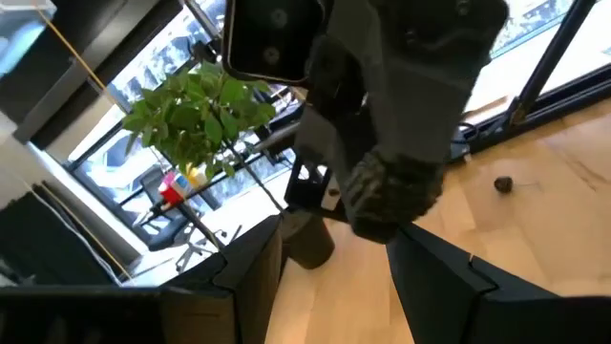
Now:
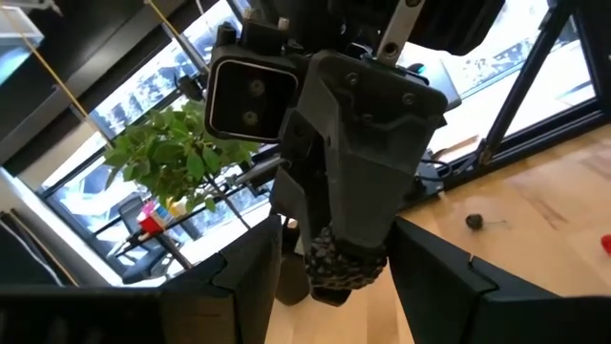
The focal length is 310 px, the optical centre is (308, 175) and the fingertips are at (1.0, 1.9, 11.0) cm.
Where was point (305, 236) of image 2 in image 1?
[342, 172]
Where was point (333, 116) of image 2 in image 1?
[374, 28]
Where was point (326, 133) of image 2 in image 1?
[364, 53]
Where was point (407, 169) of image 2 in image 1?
[463, 86]
